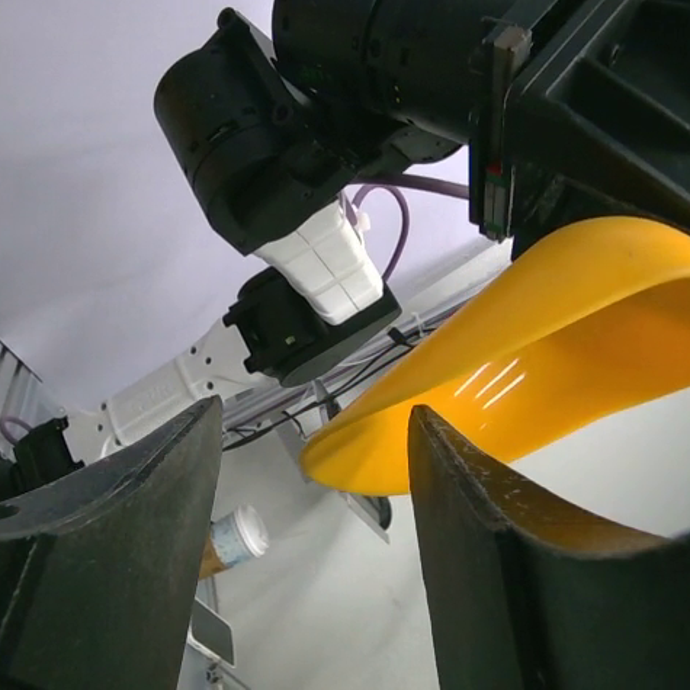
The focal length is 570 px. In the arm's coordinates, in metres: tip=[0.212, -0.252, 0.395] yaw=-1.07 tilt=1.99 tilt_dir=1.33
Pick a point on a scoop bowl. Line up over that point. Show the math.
Scoop bowl: at (600, 327)
Where the gripper would land: (314, 412)
Offset right in the picture ≈ 0.022 m
Offset up in the picture ≈ 0.018 m
Picture right, in the arm's axes = (cos(yaw), sin(yaw)) = (cos(-1.07), sin(-1.07)) = (0.480, -0.877)
Picture up, in the arm's axes = (-sin(yaw), cos(yaw)) = (0.877, 0.480)
Move = offset right × picture right + offset up × picture up = 0.022 × (0.480, -0.877) + 0.018 × (0.877, 0.480) = (0.026, -0.011) m
Goal = tip + move = (0.212, -0.252) + (0.026, -0.011) = (0.238, -0.263) m
Distance to move = √(0.026² + (-0.011)²) = 0.028 m
Already lined up (within 0.02 m)? 0.028 ≥ 0.02, so no
